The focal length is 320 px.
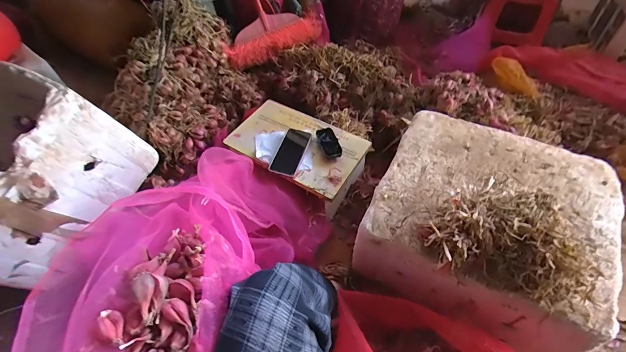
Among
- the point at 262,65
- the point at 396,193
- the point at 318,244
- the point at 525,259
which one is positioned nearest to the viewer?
the point at 525,259

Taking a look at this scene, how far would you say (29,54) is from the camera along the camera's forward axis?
895 millimetres

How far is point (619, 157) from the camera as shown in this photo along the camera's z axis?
1.04 meters

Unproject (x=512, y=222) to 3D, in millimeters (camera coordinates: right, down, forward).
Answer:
(321, 75, 513)

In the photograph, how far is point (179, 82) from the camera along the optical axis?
1.00m

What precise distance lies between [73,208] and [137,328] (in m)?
0.49

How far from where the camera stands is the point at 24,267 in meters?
0.70

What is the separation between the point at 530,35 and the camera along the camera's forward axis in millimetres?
1439

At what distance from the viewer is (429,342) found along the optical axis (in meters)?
0.64

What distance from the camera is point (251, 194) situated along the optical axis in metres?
0.82

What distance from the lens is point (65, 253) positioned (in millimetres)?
750

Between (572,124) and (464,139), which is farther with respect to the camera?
(572,124)

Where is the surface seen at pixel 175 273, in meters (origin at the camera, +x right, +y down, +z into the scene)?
(-0.203, 0.144, 0.471)

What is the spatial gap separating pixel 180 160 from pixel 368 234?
24.30 inches

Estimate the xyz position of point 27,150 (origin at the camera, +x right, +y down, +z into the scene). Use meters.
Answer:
(-0.558, -0.049, 0.623)

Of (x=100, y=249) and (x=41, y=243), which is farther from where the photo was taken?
(x=100, y=249)

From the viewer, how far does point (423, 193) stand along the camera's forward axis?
2.209ft

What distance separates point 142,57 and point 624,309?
146.4cm

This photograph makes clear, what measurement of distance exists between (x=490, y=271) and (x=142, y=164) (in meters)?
0.84

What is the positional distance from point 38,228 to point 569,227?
3.575 feet

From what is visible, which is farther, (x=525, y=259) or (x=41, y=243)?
(x=41, y=243)

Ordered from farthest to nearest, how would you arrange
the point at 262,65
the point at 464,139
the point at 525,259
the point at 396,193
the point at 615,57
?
1. the point at 615,57
2. the point at 262,65
3. the point at 464,139
4. the point at 396,193
5. the point at 525,259

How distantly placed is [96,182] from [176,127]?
0.895 feet
